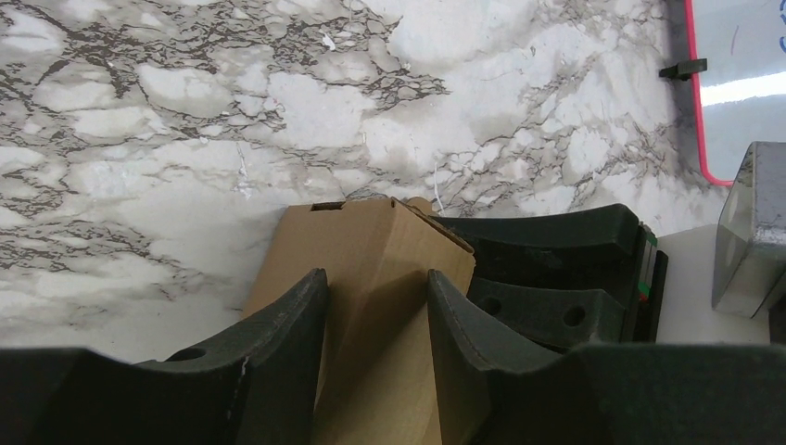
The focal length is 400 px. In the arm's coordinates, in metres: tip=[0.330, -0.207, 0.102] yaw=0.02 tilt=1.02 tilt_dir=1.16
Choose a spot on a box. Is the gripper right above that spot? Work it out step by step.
Box: pixel (372, 240)
Where the gripper would land: (292, 263)
Offset right in the picture ≈ -0.007 m, ignoring height (the point only appears right of the landing spot because of the viewpoint)
Offset up in the picture ≈ 0.014 m
Picture right, in the arm's axes = (cos(yaw), sin(yaw)) = (cos(0.02), sin(0.02)) = (1.000, 0.020)
Picture up, in the arm's axes = (-sin(yaw), cos(yaw)) = (-0.020, 1.000)
Move = offset right · picture right + offset up · picture up = -0.007 · (1.000, 0.020) + 0.014 · (-0.020, 1.000) = (-0.007, 0.014) m
Target = tip + move = (0.330, -0.207) + (-0.007, 0.014) = (0.323, -0.193) m
Distance to move = √((-0.007)² + 0.014²) = 0.016 m
Lined up (within 0.02 m)? 0.016 < 0.02, so yes
